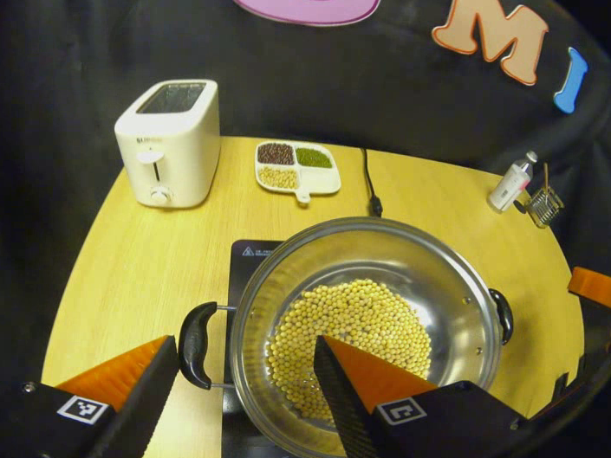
Q: I want to know how far the white toaster @ (169, 144) is from the wooden table @ (126, 274). Report lengths in cm.
A: 20.0 cm
Q: Depth ordering question: the spot at pixel (195, 218) in front of the wooden table @ (126, 274) relative to the camera?
A: no
Q: distance between the spot at pixel (195, 218) and the spot at pixel (74, 51), in cm?
A: 46.8 cm
Q: Tell me the distance between the camera and the white toaster @ (169, 144). Report lengths in cm.
A: 29.4 cm
Q: Between the spot at pixel (162, 165) and the spot at pixel (228, 63), what's the distance, in cm?
A: 26.8 cm
Q: More than 13 cm between the camera and the spot at pixel (74, 51)?
A: yes
Q: Distance of the spot at pixel (237, 87) from the lens, in cm?
A: 44.9 cm
Q: From the camera, how far is the spot at pixel (127, 70), in cm?
A: 36.3 cm
